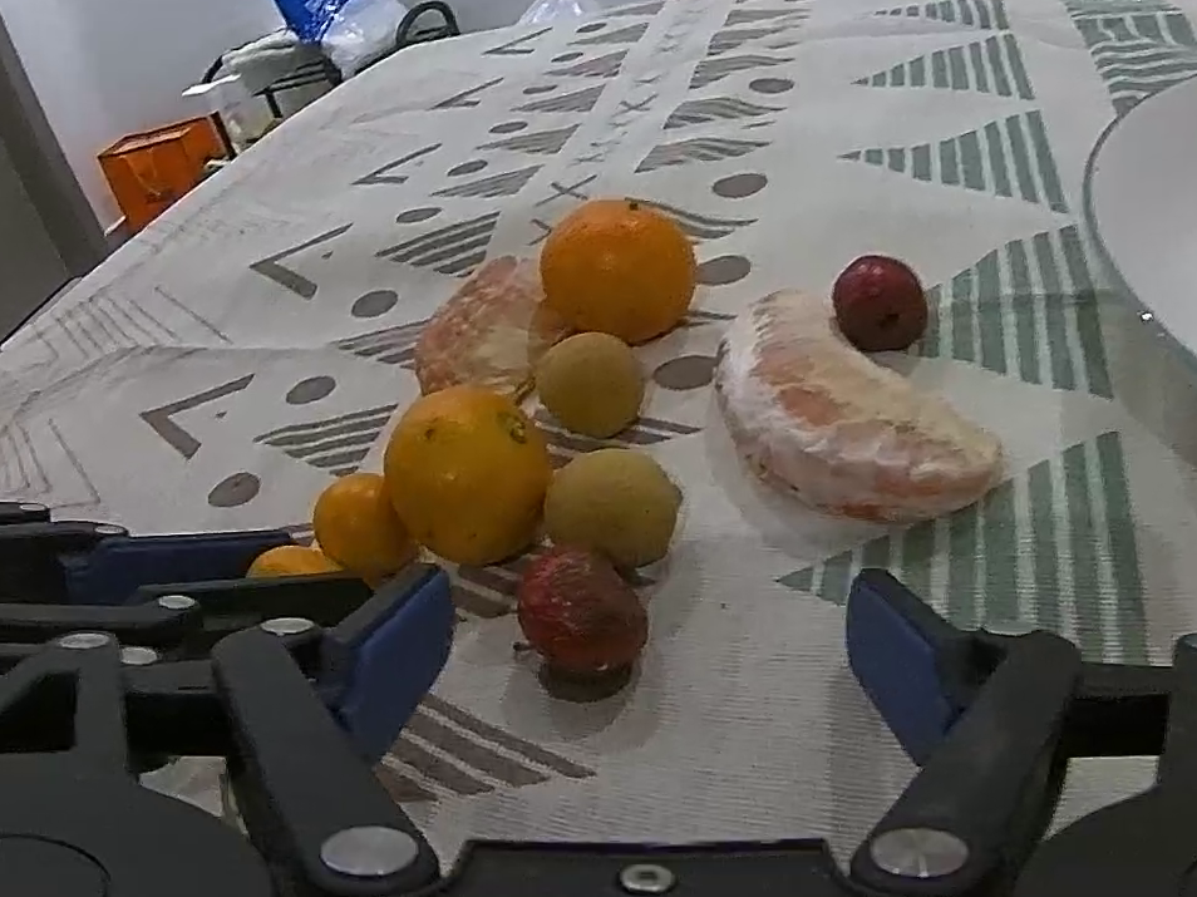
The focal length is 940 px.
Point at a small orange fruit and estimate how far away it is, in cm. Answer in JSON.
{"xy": [616, 257], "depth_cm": 24.8}
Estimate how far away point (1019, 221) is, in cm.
25.7
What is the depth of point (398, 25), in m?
1.837
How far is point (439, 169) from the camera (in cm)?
39.6
